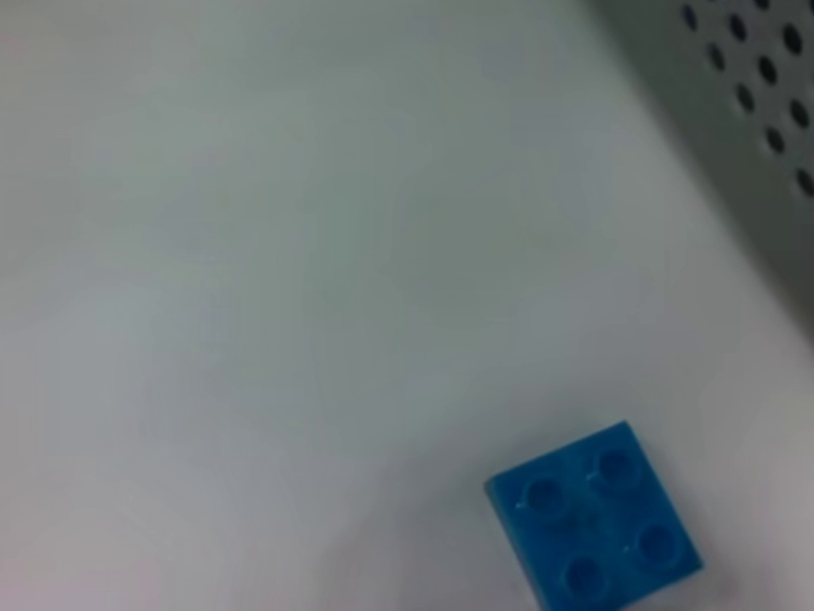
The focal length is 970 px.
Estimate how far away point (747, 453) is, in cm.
21.1
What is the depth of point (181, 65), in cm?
24.7
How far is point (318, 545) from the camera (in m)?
0.20
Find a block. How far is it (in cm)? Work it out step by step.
Location: (593, 515)
Edge pixels: (520, 560), (664, 491)
Size in the image = √((664 - 520)² + (560 - 491)²) = 160 px
Actual size ≈ 3.2 cm
Depth = focal length · actual size / size in the image = 970 · 3.2 / 160 = 19.4 cm
